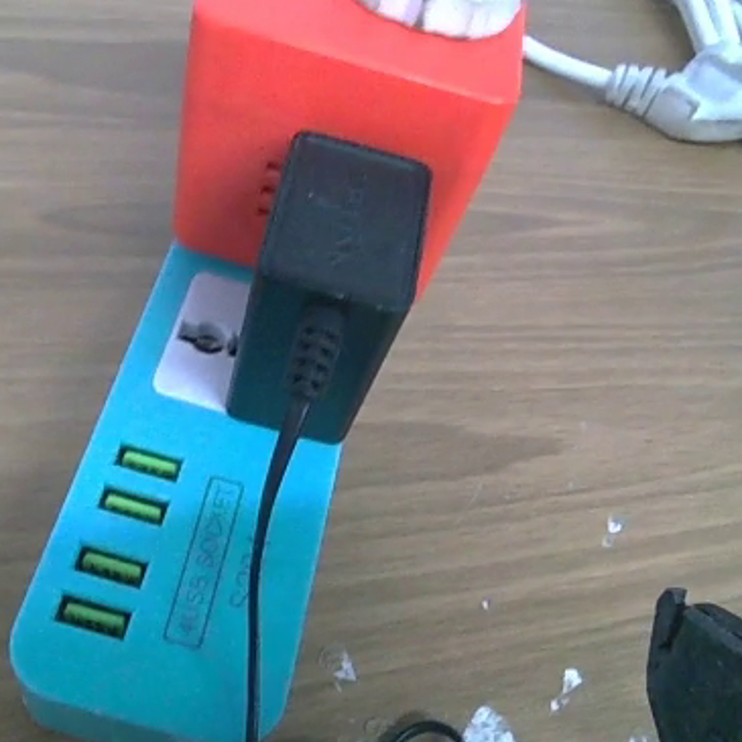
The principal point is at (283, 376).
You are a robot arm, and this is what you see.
The camera defines the axes x right, y down, z forward. What's the position of the teal power strip relative to it in centimetres? Answer: [-2.6, 4.2, 13.5]
In the camera's frame, with x right, y down, z forward, what is the (x, y, z) position of the red cube adapter in centimetres? Answer: [0.1, -5.4, 13.5]
Give the black plug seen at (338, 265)'s coordinates in the camera frame, in centimetres, with axes x right, y down, z forward. Answer: [0.9, -1.7, 12.6]
